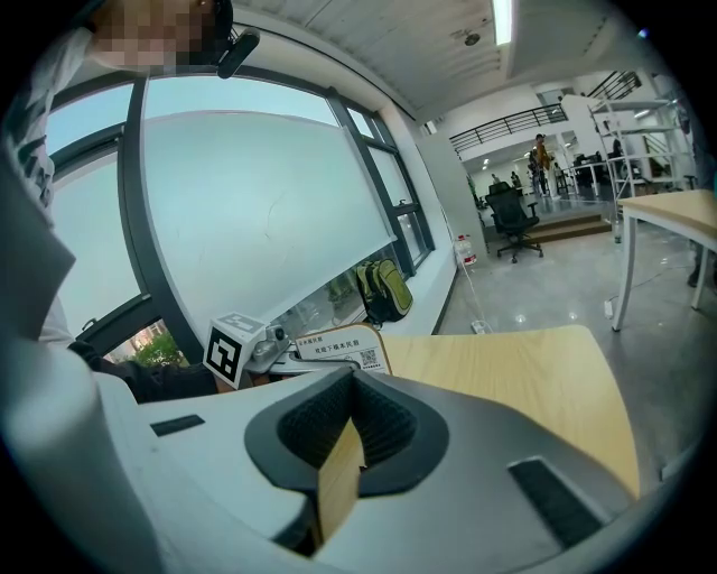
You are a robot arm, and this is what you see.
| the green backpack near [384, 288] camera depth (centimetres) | 98.7 |
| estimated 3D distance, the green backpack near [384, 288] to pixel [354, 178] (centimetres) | 101.8 |
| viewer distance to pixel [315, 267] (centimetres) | 96.3 |
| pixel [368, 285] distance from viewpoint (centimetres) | 104.3 |
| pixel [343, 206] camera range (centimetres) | 118.4 |
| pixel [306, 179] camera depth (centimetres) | 97.1 |
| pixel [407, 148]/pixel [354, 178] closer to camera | pixel [354, 178] |
